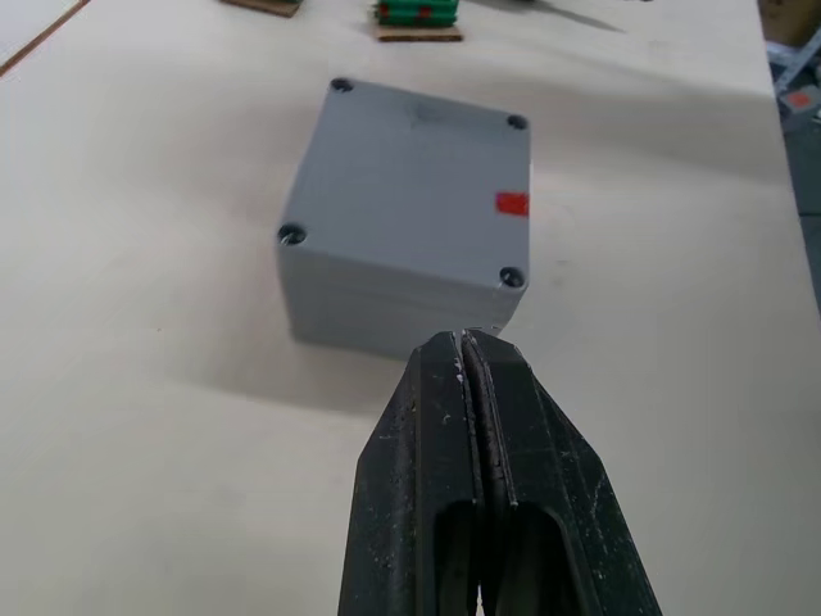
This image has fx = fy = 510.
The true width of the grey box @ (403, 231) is 70 millimeters.
